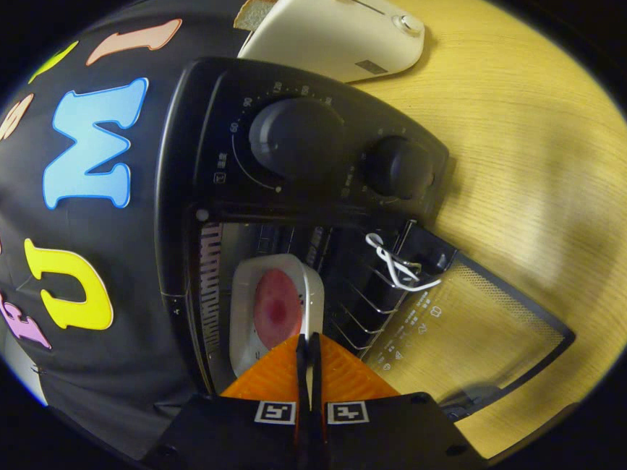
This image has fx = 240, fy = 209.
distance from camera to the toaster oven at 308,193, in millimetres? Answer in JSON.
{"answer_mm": 108}
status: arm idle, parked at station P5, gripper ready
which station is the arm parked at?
P5
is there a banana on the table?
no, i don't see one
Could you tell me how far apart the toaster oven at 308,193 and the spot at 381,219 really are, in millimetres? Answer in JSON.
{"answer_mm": 59}
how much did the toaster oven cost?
can't tell that from a photo
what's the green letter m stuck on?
the m is blue, and it's on black fabric
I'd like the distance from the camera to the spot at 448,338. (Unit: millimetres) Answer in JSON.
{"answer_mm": 159}
